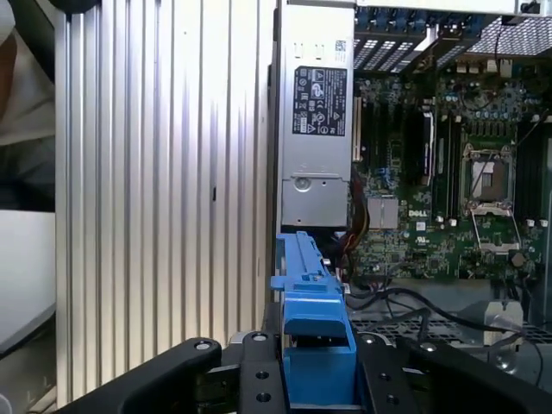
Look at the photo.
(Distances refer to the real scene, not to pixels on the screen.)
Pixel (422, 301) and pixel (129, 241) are 0.438 m apart.
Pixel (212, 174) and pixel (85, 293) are 0.251 m apart.
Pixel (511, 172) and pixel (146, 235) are 0.542 m apart.
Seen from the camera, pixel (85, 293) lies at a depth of 0.489 m.
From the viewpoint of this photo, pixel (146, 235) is 0.495 m away.
